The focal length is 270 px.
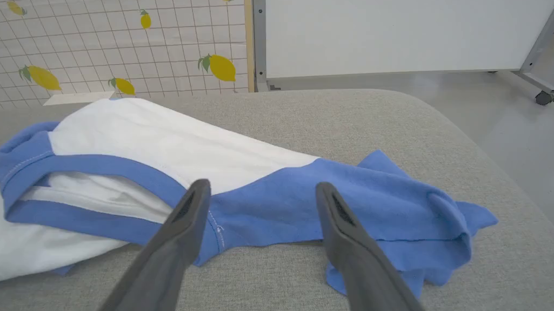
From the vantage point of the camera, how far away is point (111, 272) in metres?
0.183

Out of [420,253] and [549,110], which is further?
[549,110]

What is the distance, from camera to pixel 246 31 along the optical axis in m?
0.783

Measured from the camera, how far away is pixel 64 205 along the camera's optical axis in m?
0.180

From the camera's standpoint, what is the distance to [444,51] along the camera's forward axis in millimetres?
1085

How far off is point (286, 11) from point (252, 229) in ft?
2.961

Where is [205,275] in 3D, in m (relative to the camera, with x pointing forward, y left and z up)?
(0.189, 0.053, -0.089)

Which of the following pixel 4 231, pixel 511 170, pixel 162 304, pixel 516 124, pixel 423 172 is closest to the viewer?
pixel 162 304

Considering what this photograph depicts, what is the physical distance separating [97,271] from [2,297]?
67 mm

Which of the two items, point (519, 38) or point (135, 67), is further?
point (519, 38)

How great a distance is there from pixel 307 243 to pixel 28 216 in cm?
21.0

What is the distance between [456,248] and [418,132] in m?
0.193

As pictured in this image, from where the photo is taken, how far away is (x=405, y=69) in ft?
3.680

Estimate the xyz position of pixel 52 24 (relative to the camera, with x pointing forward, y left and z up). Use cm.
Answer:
(69.6, 63.8, 37.8)

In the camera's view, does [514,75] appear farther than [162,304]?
Yes

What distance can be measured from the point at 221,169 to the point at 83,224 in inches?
4.33

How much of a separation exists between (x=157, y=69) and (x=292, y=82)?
52.5 centimetres

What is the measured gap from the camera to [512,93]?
1.119 meters

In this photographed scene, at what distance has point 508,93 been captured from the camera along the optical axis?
112.0 cm

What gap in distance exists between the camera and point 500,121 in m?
0.972

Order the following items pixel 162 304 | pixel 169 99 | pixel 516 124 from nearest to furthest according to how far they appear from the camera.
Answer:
pixel 162 304, pixel 169 99, pixel 516 124

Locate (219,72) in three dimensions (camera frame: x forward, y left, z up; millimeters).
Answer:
(853, 184, 268)

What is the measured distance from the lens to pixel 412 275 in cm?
19.8
